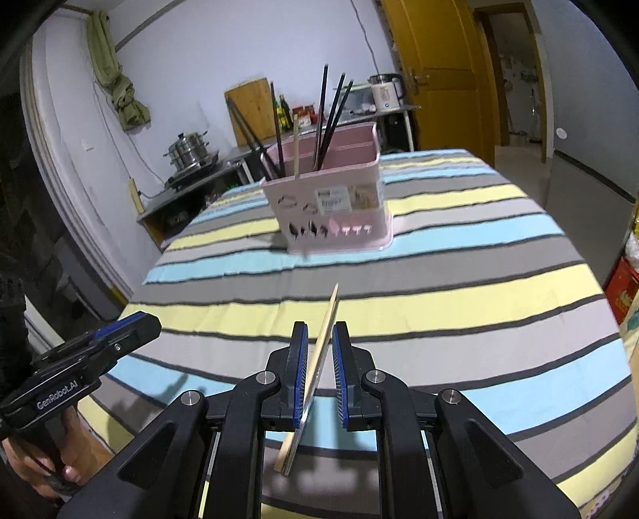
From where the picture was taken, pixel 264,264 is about 13.4 inches away.
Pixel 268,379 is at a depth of 3.0 inches.
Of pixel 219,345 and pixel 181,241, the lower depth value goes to pixel 219,345.
